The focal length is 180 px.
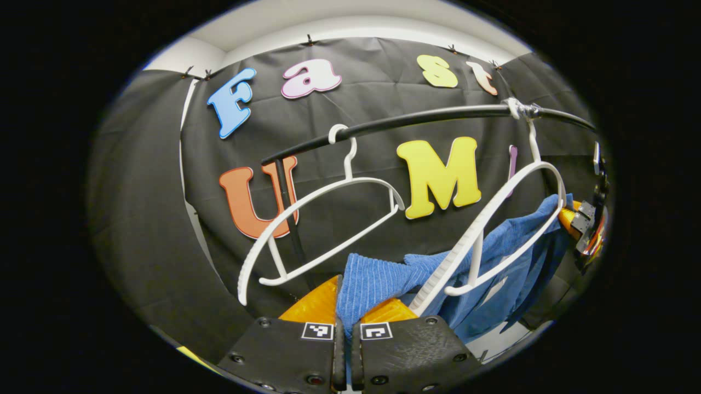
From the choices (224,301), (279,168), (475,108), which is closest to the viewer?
(475,108)

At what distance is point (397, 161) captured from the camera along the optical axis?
49.3 cm

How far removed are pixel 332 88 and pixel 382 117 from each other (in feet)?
0.651

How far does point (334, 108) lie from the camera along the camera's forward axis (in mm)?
469

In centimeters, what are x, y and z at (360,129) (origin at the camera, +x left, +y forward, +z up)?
(-1.5, 20.2, 10.0)

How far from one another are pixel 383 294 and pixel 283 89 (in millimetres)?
657

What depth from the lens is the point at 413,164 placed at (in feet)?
1.589

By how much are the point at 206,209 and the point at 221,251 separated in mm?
188

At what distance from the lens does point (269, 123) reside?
1.527 feet

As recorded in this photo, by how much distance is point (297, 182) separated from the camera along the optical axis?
490 millimetres

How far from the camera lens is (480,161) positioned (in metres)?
0.497

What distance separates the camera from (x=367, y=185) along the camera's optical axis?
499 mm

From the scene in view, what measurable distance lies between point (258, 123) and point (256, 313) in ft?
2.958

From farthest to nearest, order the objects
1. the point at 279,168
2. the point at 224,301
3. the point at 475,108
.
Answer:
1. the point at 224,301
2. the point at 279,168
3. the point at 475,108

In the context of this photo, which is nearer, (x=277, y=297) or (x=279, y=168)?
(x=279, y=168)

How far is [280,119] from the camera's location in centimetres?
46.6

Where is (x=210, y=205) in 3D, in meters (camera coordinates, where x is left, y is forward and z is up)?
(0.489, 0.473, -0.022)

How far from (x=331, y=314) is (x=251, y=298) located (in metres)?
0.746

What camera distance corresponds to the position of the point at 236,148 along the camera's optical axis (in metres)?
0.469

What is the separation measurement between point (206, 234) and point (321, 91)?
0.709 meters

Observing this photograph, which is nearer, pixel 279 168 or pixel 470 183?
pixel 279 168

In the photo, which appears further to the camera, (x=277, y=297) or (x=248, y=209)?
(x=277, y=297)

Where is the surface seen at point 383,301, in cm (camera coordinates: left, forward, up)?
(-2.2, 9.2, -7.3)
